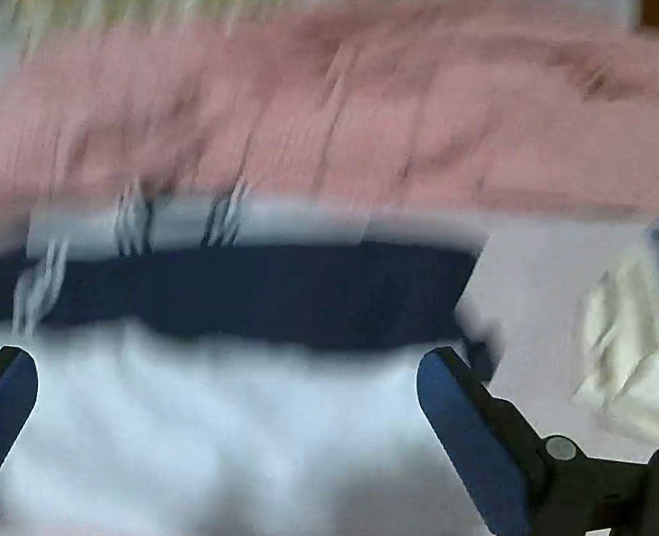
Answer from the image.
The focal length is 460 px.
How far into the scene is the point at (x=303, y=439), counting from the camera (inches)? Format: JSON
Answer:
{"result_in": 12.4}
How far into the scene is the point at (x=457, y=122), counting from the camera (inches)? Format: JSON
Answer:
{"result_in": 21.8}
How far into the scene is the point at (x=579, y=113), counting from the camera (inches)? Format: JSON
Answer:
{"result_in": 23.0}
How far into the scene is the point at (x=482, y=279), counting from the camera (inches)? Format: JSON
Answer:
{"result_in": 18.1}
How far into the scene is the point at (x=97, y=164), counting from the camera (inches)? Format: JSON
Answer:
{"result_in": 22.8}
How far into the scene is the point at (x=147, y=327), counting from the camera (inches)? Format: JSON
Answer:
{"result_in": 16.0}
